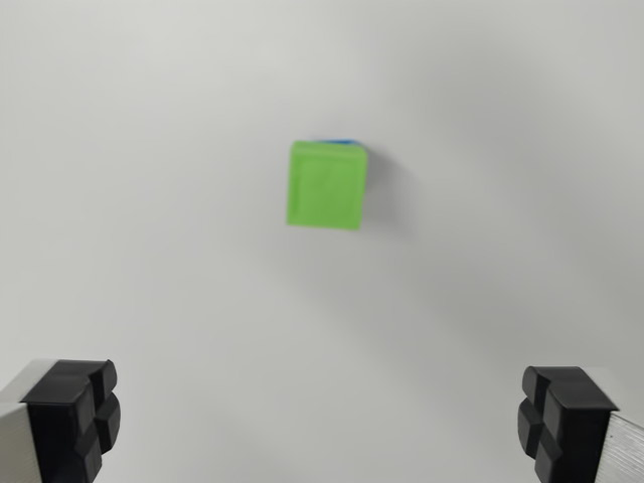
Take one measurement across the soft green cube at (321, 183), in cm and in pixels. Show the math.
True size ~ 5.3 cm
Edge pixels: (290, 182), (364, 186)
Size in the image = sqrt((364 - 290)**2 + (186 - 182)**2) = 74 px
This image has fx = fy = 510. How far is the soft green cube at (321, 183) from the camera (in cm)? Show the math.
Distance = focal length * true size / size in the image = 510 * 5.3 / 74 = 36.5 cm
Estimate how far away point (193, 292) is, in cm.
49.3
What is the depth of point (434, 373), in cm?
51.7
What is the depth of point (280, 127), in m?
0.452
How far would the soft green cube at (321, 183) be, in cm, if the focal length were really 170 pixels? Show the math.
Distance = focal length * true size / size in the image = 170 * 5.3 / 74 = 12.2 cm
